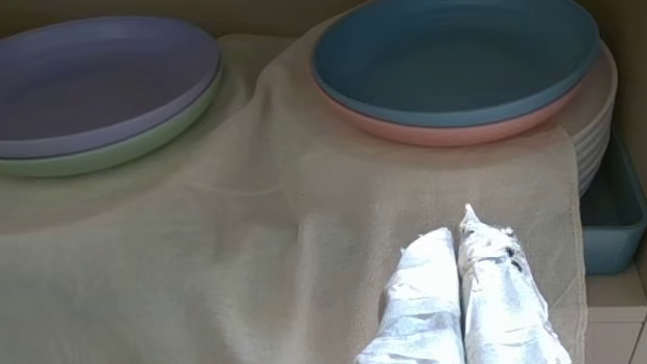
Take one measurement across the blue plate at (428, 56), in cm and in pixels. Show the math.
Real span ≈ 19.0 cm
Endpoints: (314, 64), (598, 45)
Span in the image = √((598 − 314)² + (64 − 45)²) = 285 px
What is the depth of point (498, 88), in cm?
45.7
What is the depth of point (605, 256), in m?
0.43
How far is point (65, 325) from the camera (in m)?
0.41
